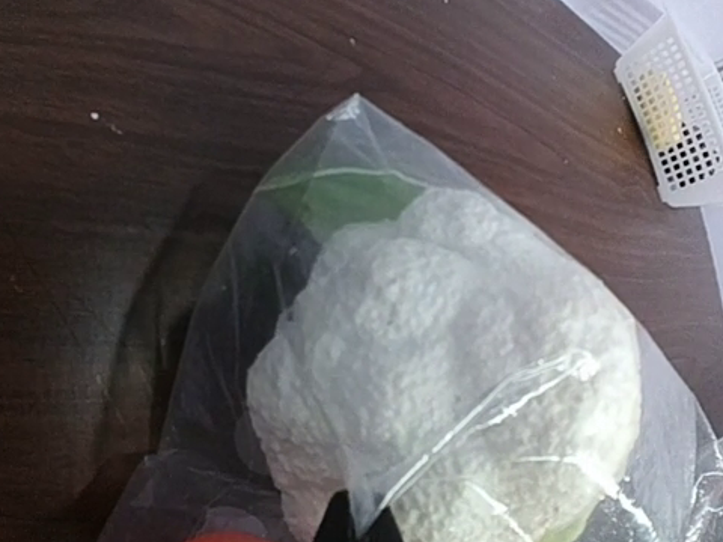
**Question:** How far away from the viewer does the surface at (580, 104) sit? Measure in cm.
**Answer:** 42.8 cm

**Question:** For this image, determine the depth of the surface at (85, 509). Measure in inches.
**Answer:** 4.9 in

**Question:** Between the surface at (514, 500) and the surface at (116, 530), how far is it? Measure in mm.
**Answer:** 117 mm

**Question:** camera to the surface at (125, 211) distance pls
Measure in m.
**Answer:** 0.156 m

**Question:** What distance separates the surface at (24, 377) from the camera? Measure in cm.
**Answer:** 12.4 cm

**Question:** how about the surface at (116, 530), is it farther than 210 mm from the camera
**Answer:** No

